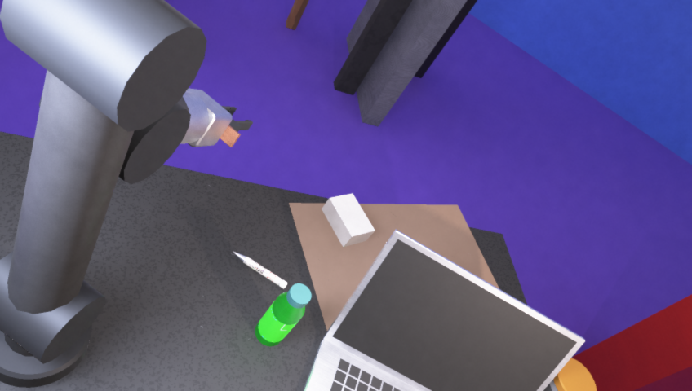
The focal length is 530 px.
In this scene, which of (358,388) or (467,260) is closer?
(358,388)

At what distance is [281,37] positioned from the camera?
2548 millimetres

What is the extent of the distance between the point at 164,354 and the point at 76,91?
45.0 cm

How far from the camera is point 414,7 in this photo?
2161 millimetres

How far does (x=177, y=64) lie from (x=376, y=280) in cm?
48.8

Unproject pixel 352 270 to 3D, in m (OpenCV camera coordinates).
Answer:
(0.012, 0.130, 0.926)

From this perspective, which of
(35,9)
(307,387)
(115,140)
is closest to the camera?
(35,9)

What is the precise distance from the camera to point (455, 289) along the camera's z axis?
2.534ft

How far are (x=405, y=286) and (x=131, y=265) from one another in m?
0.393

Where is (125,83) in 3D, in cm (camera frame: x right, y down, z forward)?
(-13.4, -6.8, 32.3)

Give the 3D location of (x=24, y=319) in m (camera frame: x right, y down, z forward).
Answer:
(-0.320, 0.124, 0.527)

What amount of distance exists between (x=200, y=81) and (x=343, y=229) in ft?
4.590

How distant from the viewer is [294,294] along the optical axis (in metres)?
0.693

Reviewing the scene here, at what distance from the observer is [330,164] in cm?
215.2

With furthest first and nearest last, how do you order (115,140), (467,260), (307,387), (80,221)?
1. (467,260)
2. (307,387)
3. (80,221)
4. (115,140)

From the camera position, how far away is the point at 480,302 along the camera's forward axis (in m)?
0.777

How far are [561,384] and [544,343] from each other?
8.3 cm

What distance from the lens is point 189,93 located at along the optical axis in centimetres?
58.8

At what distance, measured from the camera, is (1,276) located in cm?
53.1

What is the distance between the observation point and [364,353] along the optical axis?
0.808m

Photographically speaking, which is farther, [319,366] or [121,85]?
[319,366]

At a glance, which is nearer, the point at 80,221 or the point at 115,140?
the point at 115,140

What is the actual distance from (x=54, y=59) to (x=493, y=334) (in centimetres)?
67.6
